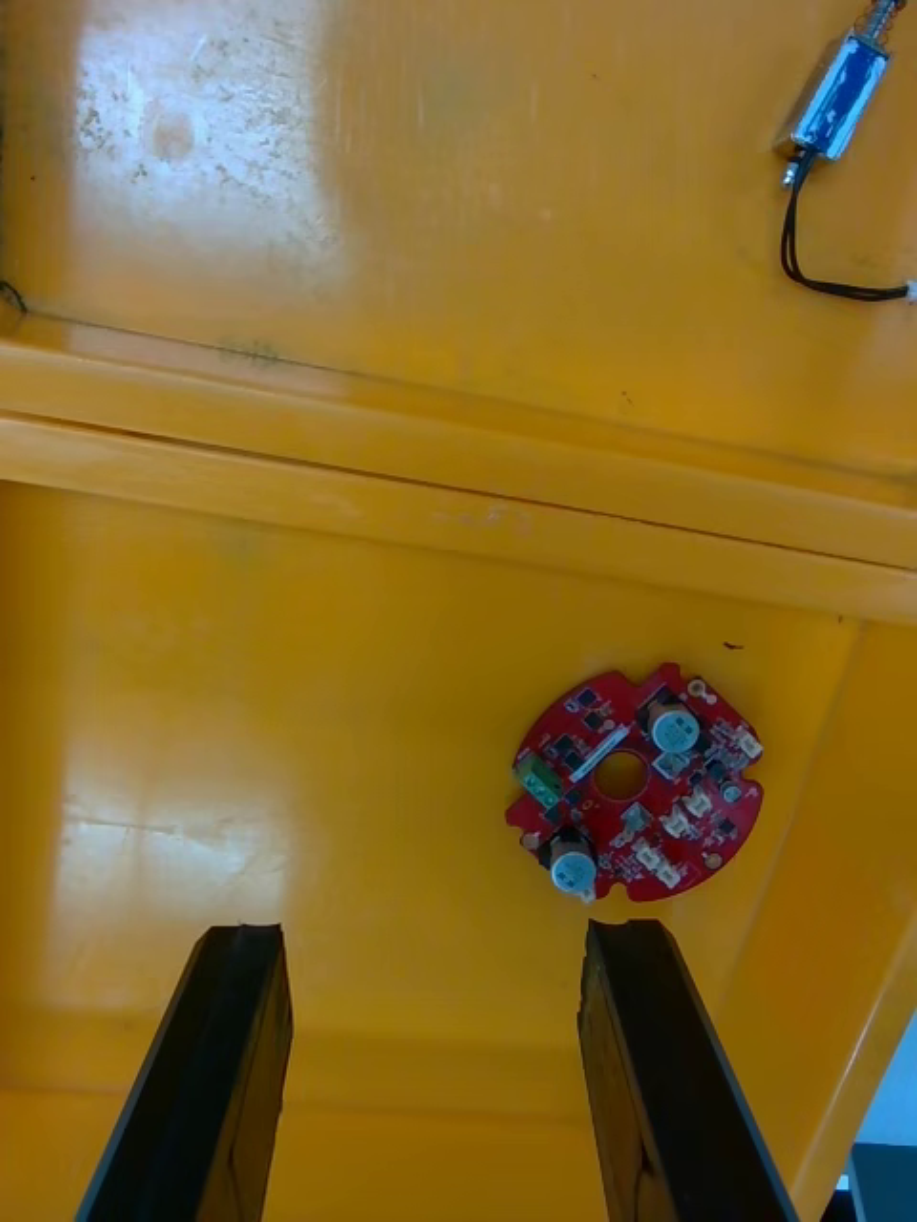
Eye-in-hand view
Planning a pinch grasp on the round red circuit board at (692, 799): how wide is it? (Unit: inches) About 3.4 inches.
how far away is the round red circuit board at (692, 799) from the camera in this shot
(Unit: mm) Estimated at 274 millimetres.
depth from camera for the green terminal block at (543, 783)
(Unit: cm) The depth is 26.2 centimetres.
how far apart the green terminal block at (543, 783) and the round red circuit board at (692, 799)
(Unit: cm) About 5.8 centimetres.
